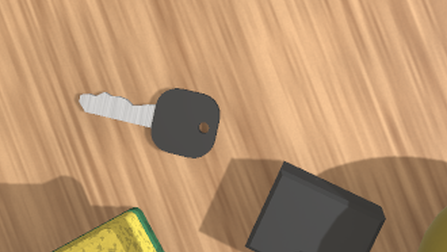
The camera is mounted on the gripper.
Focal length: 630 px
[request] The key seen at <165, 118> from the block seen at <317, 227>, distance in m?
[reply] 0.065 metres
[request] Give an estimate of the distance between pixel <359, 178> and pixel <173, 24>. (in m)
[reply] 0.084 metres
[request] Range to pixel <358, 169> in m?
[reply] 0.219 metres
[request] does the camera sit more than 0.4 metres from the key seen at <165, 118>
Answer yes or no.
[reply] No
